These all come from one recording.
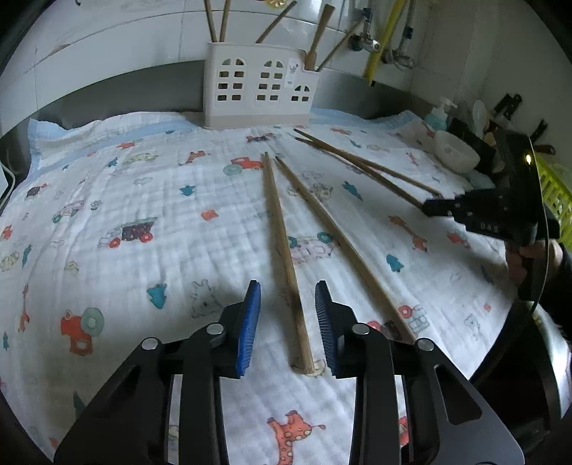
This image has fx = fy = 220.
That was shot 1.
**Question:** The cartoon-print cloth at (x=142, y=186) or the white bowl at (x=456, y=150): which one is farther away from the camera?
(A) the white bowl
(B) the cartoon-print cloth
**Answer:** A

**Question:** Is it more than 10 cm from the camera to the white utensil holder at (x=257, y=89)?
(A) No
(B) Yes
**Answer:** B

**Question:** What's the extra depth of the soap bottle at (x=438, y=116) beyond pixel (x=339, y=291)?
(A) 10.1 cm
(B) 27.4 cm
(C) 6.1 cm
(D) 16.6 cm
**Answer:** B

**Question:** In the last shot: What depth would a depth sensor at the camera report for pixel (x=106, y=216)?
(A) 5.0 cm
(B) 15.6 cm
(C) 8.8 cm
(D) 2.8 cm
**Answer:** B

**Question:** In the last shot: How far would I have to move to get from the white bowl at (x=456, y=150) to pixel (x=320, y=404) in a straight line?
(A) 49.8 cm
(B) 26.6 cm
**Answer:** A

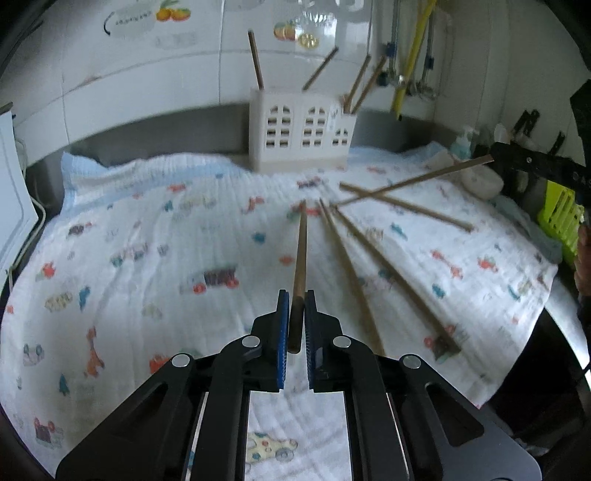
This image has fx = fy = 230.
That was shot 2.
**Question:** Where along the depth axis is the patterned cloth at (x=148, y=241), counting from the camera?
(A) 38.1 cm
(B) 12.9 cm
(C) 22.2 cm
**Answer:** C

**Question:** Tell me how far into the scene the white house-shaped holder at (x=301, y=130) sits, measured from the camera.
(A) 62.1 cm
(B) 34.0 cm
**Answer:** B

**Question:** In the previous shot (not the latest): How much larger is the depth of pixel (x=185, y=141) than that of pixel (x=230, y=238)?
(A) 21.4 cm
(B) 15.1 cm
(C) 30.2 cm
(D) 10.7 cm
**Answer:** D

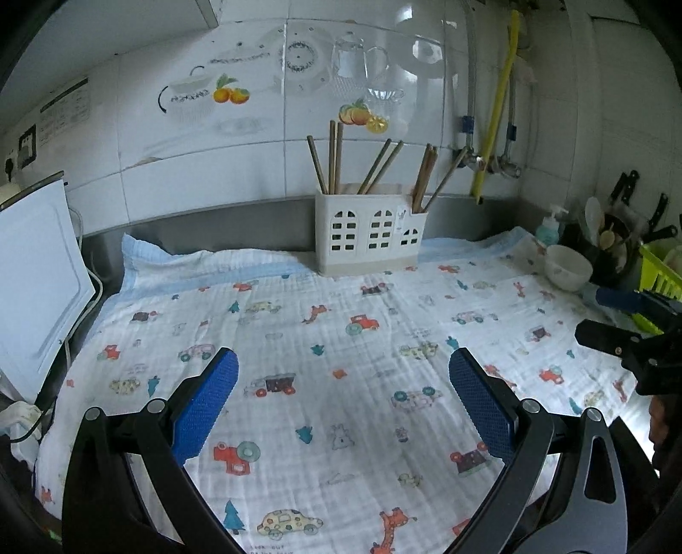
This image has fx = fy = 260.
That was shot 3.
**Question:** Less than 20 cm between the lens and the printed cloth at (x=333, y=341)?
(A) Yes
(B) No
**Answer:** B

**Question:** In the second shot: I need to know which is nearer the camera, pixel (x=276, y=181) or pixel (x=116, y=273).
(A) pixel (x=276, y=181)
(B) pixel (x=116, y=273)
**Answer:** B

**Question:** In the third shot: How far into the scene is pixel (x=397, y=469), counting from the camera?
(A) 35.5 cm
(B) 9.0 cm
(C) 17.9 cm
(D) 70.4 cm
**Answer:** C

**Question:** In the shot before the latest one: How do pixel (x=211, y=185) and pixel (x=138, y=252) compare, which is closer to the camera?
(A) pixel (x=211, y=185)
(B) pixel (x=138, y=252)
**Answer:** B

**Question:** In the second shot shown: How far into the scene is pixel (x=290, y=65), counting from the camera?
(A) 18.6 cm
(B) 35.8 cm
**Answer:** B

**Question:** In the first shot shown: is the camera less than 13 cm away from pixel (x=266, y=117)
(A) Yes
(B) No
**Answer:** B

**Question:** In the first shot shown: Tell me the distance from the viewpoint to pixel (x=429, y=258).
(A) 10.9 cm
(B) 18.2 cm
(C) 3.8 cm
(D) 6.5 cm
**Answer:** B

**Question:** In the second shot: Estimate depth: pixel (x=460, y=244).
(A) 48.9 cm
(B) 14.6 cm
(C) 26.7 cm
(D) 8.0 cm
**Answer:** C

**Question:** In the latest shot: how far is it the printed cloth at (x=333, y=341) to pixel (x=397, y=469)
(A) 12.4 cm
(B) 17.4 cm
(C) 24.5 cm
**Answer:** B

